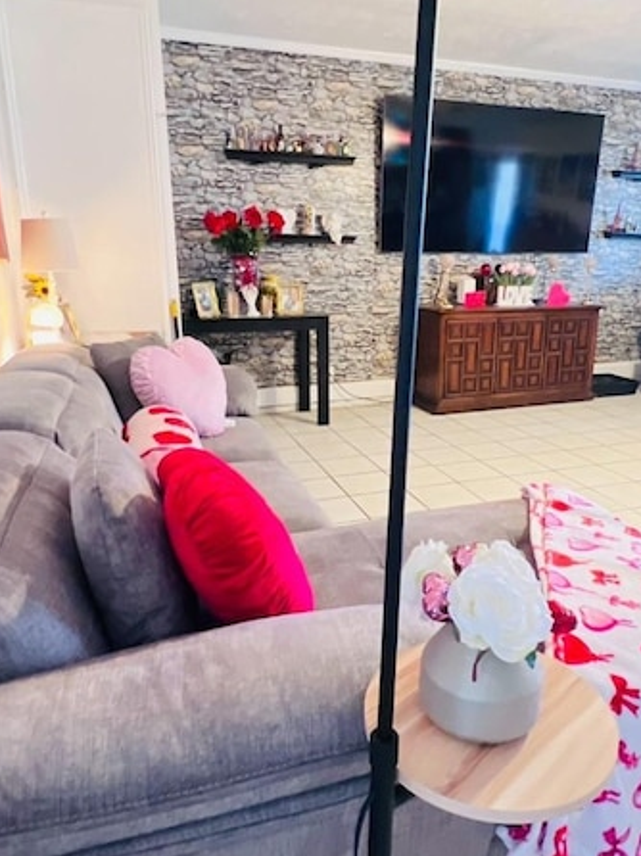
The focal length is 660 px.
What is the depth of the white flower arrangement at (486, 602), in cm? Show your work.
Edges: (407, 602), (547, 602)
Physical size ≈ 15.0 cm
Size in the image = 547 - 407 = 140 px
Distance = focal length · physical size / size in the image = 660 · 15.0 / 140 = 70.7 cm
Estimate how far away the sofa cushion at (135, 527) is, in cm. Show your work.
Edges: (89, 436), (165, 640)
Physical size ≈ 32.9 cm
Size in the image = √((165 - 89)² + (640 - 436)²) = 218 px
Distance = focal length · physical size / size in the image = 660 · 32.9 / 218 = 99.6 cm
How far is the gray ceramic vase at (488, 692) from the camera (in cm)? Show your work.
Edges: (419, 670), (538, 715)
Physical size ≈ 14.1 cm
Size in the image = √((538 - 419)² + (715 - 670)²) = 127 px
Distance = focal length · physical size / size in the image = 660 · 14.1 / 127 = 73.3 cm
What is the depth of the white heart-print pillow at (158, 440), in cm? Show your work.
Edges: (134, 458), (186, 417)
Physical size ≈ 17.6 cm
Size in the image = √((186 - 134)² + (458 - 417)²) = 66 px
Distance = focal length · physical size / size in the image = 660 · 17.6 / 66 = 176.0 cm
